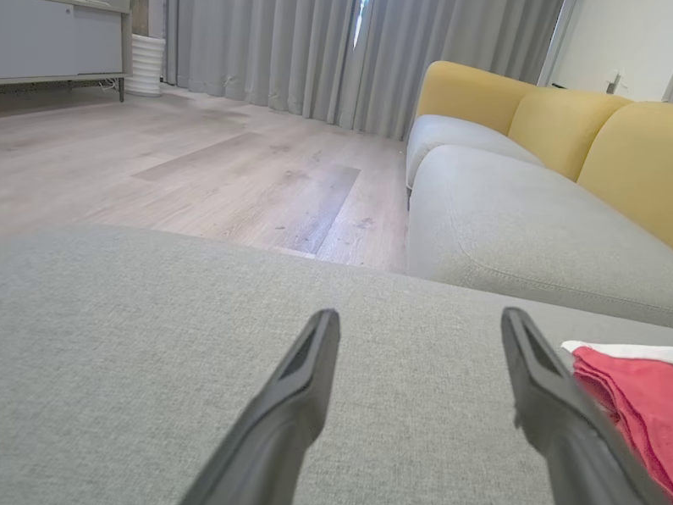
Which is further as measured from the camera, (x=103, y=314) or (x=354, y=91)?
(x=354, y=91)

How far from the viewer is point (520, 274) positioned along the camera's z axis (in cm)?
57.2

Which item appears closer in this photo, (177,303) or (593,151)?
(177,303)

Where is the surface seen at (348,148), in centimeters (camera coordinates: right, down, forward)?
(9.0, -68.8, 286.1)

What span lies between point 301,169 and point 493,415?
6.599 feet

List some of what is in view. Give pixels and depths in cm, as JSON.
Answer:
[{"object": "wooden floor", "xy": [129, 159], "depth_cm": 181.1}]

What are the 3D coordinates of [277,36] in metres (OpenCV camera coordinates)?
(-0.443, -1.683, 3.508)

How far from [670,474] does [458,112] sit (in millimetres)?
2753

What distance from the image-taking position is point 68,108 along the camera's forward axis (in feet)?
7.889

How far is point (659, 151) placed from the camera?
1.029 metres

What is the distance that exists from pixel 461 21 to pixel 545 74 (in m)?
0.768

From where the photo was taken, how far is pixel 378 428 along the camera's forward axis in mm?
214

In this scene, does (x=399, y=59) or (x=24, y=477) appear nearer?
(x=24, y=477)

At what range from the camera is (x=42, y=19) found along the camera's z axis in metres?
2.063

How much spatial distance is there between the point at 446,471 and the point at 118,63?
117.58 inches

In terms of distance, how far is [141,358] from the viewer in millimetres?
250

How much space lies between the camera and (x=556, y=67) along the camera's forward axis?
113.00 inches

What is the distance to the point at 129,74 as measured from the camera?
276.1cm
